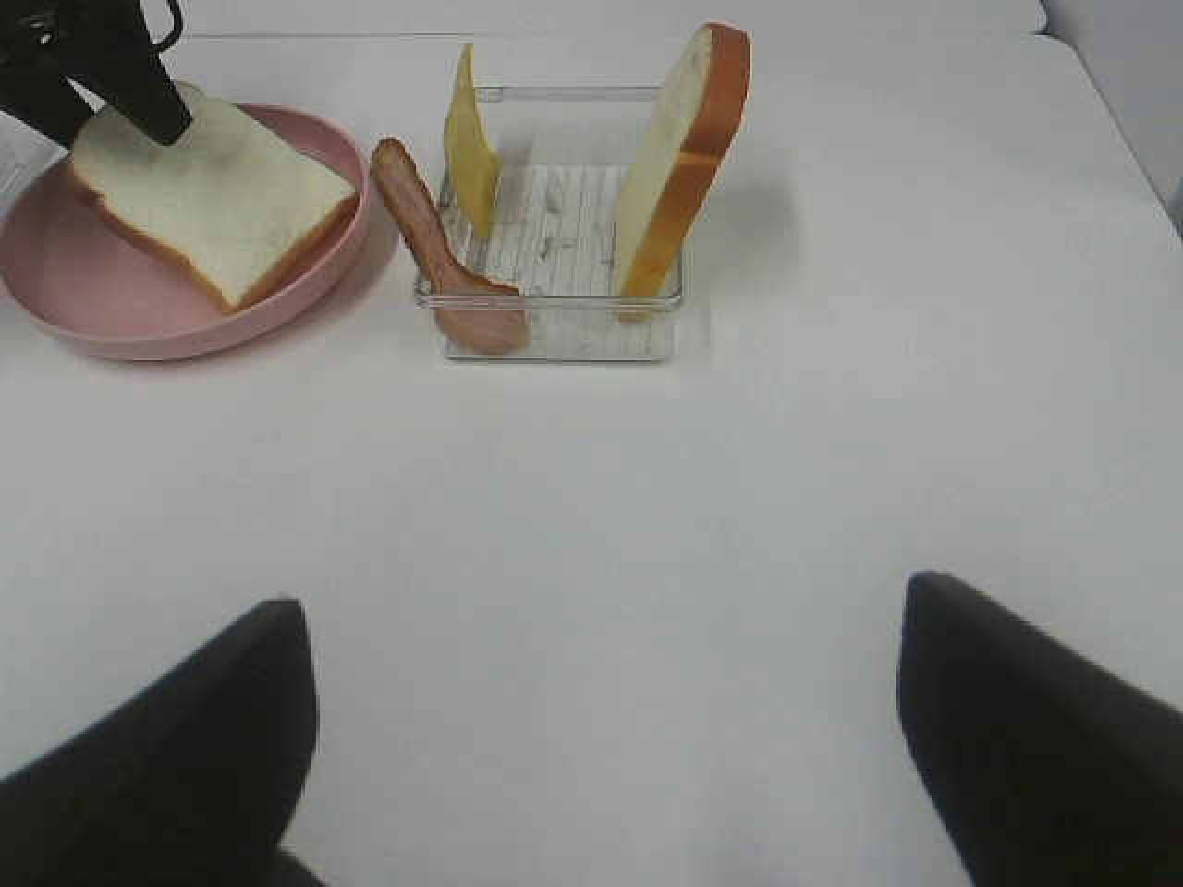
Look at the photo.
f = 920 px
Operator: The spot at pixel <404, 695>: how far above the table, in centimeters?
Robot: 0.0
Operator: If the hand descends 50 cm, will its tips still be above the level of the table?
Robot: Nope
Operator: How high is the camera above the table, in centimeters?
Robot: 35.3
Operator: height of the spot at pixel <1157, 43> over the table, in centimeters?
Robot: 5.4
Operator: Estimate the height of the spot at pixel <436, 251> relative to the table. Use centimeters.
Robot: 5.7
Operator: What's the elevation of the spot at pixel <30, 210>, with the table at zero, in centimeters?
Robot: 2.6
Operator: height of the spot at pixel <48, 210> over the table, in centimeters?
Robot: 2.0
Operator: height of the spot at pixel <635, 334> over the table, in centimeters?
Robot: 2.1
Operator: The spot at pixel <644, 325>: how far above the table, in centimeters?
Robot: 2.8
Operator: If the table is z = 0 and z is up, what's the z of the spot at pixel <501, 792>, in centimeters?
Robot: 0.0
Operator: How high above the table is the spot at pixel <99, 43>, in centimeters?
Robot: 13.7
